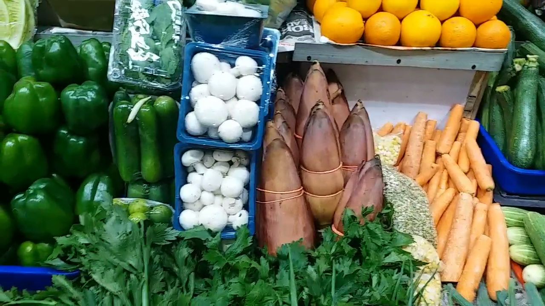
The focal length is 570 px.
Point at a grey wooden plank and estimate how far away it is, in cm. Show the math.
Pixel: (399, 58)
Edge pixels: (293, 52), (502, 61)
Apparent size = sqrt((502 - 293)^2 + (61 - 52)^2) = 209 px
Real size: about 37.0 cm
Depth = focal length * real size / apparent size = 570 * 37.0 / 209 = 100.9 cm
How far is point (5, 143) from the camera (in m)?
0.863
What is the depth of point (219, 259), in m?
0.784
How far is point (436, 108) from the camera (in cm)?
115.4
